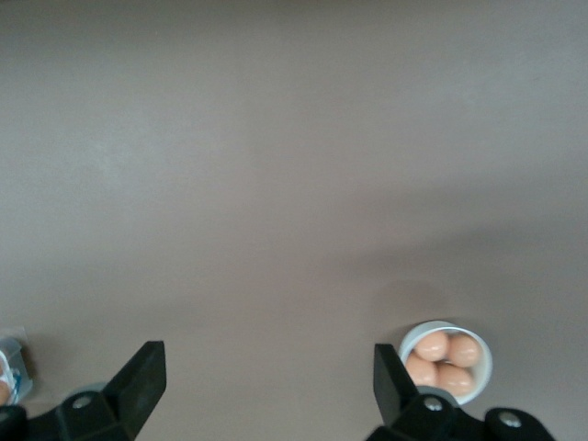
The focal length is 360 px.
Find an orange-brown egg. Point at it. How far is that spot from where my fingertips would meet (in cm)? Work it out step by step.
Where the fingertips would meet: at (272, 351), depth ≈ 16.4 cm
Orange-brown egg: at (454, 378), depth ≈ 46.6 cm
Ahead = object depth − fingertip depth = 46.6 − 16.4 = 30.2 cm
Right of the fingertips ≈ 22.0 cm
Down from the fingertips ≈ 14.8 cm
Total distance = √(ahead² + right² + down²) = √(30.2² + 22.0² + 14.8²) = 40.2 cm
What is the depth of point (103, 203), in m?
0.482
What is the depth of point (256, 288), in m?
0.501
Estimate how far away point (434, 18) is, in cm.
44.0
